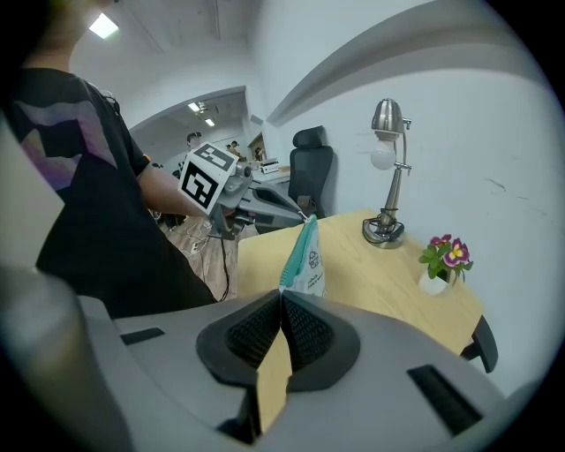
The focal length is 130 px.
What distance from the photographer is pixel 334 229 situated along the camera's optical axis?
1.614 feet

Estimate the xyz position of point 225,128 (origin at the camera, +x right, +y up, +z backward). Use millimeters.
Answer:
(-1920, 3342, -3848)

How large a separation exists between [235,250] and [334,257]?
1.443 m

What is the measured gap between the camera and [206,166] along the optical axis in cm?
14.2

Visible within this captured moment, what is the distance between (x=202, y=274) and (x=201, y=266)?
0.131 m

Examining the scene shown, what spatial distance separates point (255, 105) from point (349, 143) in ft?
5.799

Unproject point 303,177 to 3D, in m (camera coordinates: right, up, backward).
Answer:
(0.201, 0.423, -1.141)

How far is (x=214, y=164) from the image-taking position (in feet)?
0.512

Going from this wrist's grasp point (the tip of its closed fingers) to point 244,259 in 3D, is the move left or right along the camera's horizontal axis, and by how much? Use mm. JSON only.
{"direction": "left", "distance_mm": 112}

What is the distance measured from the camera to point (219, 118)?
3.608 m

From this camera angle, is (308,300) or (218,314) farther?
(308,300)

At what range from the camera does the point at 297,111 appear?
113.3 centimetres

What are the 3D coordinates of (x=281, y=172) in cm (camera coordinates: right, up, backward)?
(0.5, 60.4, -149.0)

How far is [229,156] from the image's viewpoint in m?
0.194

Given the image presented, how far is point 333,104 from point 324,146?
30.9 cm

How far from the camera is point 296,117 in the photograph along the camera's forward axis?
3.944ft

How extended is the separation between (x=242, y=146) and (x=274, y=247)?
16.301ft

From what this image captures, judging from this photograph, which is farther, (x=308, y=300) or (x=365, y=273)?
(x=365, y=273)

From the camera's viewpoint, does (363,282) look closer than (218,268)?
Yes

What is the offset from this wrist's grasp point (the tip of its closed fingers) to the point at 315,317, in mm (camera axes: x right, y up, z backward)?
(28, -3, 38)

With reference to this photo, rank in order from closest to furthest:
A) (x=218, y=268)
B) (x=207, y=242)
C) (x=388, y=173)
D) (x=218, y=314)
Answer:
(x=218, y=314) < (x=388, y=173) < (x=218, y=268) < (x=207, y=242)

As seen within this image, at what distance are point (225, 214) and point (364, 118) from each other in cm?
84.6

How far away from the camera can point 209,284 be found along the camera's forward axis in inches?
46.63

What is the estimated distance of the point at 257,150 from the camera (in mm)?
3573

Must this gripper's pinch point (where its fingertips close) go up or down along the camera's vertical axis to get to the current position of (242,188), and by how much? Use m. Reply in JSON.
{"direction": "up", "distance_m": 0.110}

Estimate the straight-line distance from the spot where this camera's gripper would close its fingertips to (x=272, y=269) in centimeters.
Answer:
28.0

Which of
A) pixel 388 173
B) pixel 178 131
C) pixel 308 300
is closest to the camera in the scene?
pixel 308 300
